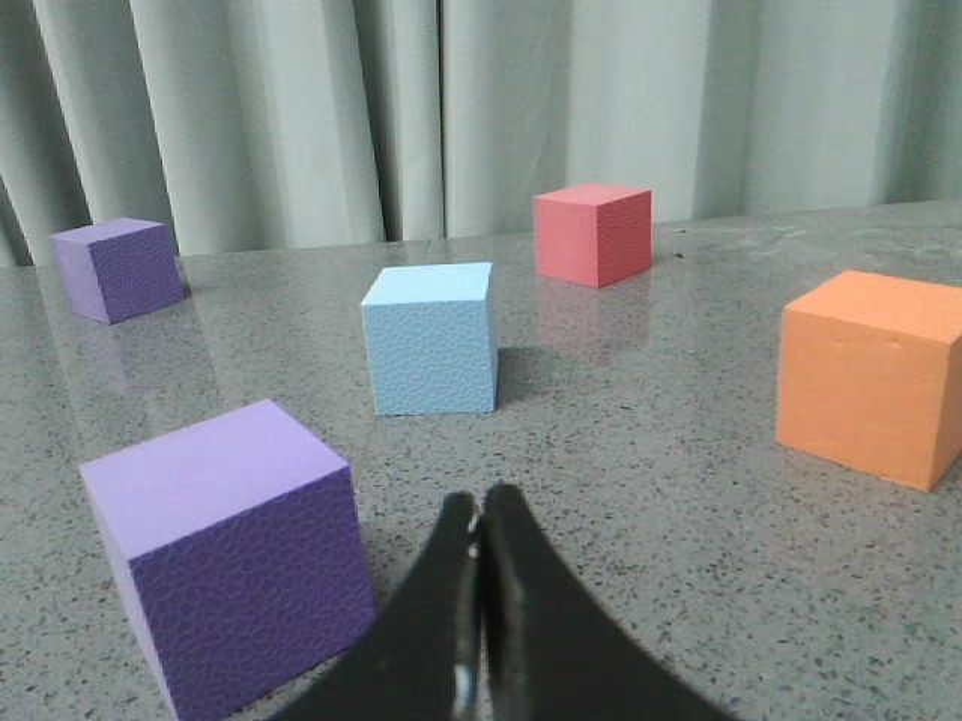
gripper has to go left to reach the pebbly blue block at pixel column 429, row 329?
Yes
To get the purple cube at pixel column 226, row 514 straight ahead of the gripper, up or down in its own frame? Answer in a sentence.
To aim directly at the purple cube at pixel column 226, row 514, the end effector must shift, in its own frame, down.
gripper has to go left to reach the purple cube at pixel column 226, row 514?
Yes
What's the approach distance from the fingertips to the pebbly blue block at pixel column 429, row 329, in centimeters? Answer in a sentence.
The fingertips would draw level with the pebbly blue block at pixel column 429, row 329 after a forward move of 23 centimeters.
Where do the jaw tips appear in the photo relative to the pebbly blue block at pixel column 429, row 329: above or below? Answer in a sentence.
In the photo, the jaw tips are below the pebbly blue block at pixel column 429, row 329.
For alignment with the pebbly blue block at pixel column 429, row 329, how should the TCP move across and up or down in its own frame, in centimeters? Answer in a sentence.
In gripper coordinates, pointing the fingers straight at the pebbly blue block at pixel column 429, row 329 calls for a shift of 3 centimeters to the left and 5 centimeters down.
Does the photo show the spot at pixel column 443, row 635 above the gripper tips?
No.
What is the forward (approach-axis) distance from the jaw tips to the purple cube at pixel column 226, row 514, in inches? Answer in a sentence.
The fingertips would draw level with the purple cube at pixel column 226, row 514 after a forward move of 3 inches.
